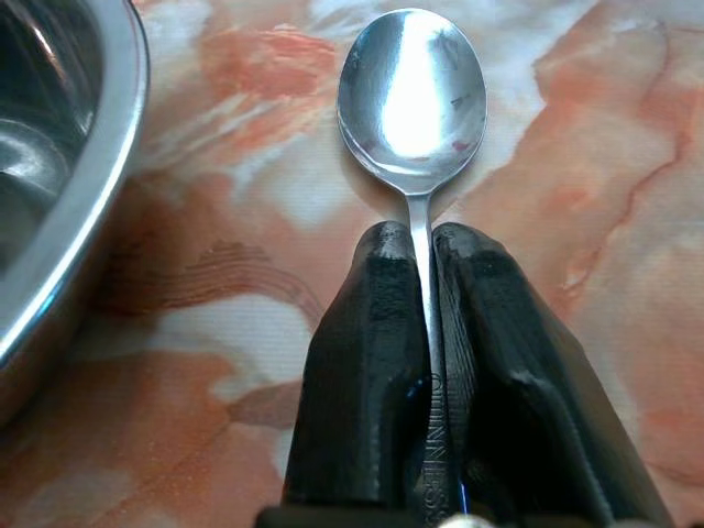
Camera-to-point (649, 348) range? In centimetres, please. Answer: 9.5 cm
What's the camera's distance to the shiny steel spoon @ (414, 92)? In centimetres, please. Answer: 12.6 cm
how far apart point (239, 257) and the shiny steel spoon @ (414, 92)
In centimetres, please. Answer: 6.7 cm
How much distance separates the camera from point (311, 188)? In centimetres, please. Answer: 11.8 cm
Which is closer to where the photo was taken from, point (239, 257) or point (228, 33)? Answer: point (239, 257)
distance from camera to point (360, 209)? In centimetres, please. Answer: 11.6 cm
